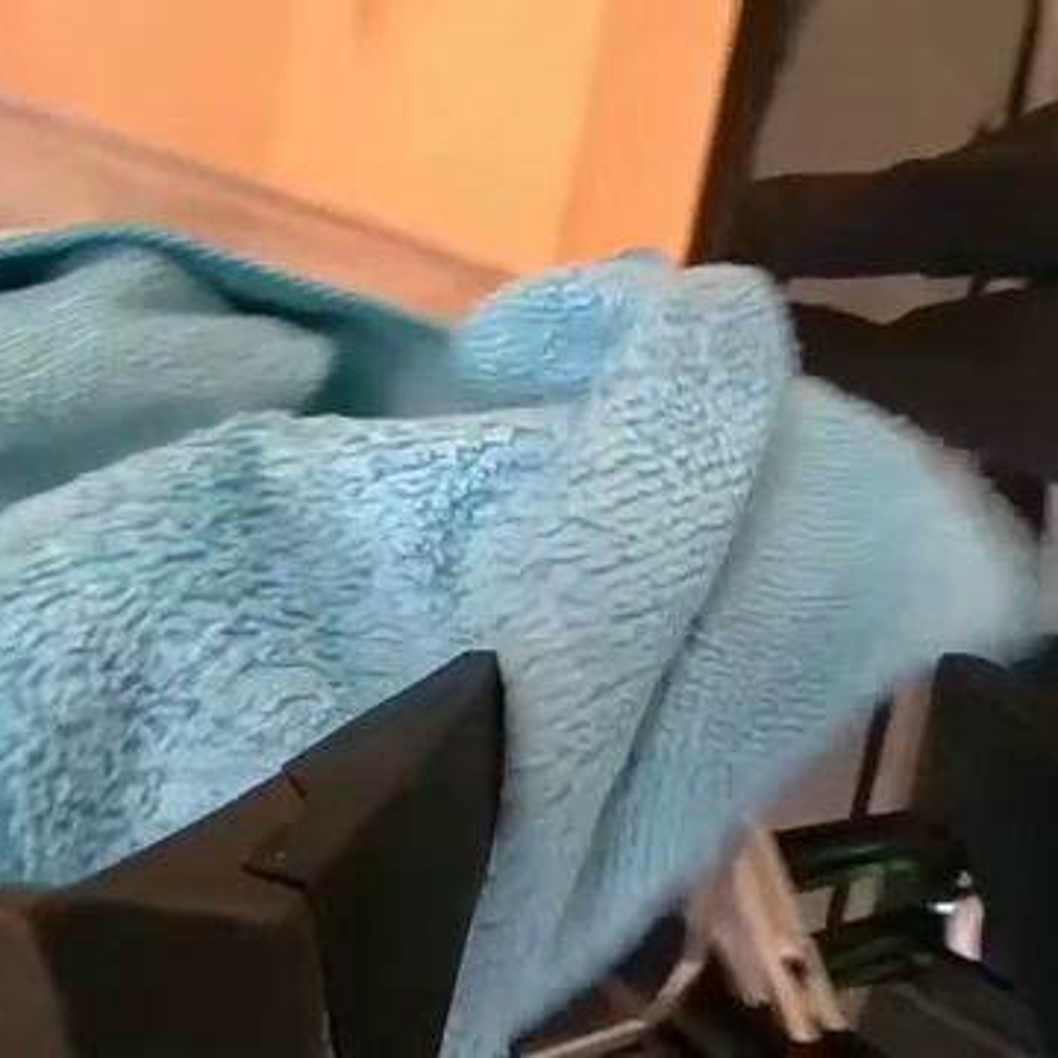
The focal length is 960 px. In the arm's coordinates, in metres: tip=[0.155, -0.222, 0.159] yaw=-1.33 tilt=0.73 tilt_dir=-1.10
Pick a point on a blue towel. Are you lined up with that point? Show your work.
Blue towel: pixel (574, 495)
Spot straight below the gripper: (671, 680)
Offset right in the picture ≈ -0.011 m
Offset up in the picture ≈ 0.023 m
Picture right, in the arm's axes = (cos(yaw), sin(yaw)) = (cos(-1.33), sin(-1.33)) = (0.238, -0.971)
Picture up, in the arm's axes = (-sin(yaw), cos(yaw)) = (0.971, 0.238)
Move = offset right × picture right + offset up × picture up = -0.011 × (0.238, -0.971) + 0.023 × (0.971, 0.238) = (0.020, 0.016) m
Target = tip + move = (0.155, -0.222) + (0.020, 0.016) = (0.175, -0.206) m
Distance to move = √(0.020² + 0.016²) = 0.026 m
Lined up (within 0.02 m)? 0.026 ≥ 0.02, so no
